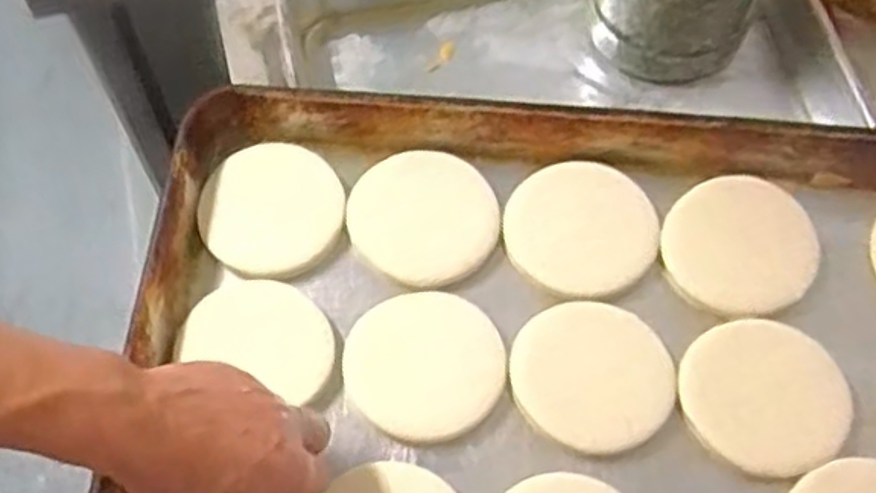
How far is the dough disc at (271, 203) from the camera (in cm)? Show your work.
Opposite edges: (197, 210), (345, 210)
Physical span ≈ 10.5 cm
Span in pixels = 345 − 197 = 148 px
Focal length ≈ 900 px
Distance from the camera = focal length × physical span / span in pixels = 900 × 10.5 / 148 = 63.9 cm
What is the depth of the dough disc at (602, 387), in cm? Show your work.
Opposite edges: (509, 378), (676, 378)
Physical span ≈ 10.8 cm
Span in pixels = 676 − 509 = 167 px
Distance from the camera = focal length × physical span / span in pixels = 900 × 10.8 / 167 = 58.2 cm
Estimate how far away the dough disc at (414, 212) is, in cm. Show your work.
Opposite edges: (346, 220), (501, 220)
Physical span ≈ 10.9 cm
Span in pixels = 501 − 346 = 155 px
Distance from the camera = focal length × physical span / span in pixels = 900 × 10.9 / 155 = 63.3 cm
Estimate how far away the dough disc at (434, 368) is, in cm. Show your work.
Opposite edges: (342, 368), (506, 368)
Physical span ≈ 10.7 cm
Span in pixels = 506 − 342 = 164 px
Distance from the camera = focal length × physical span / span in pixels = 900 × 10.7 / 164 = 58.7 cm
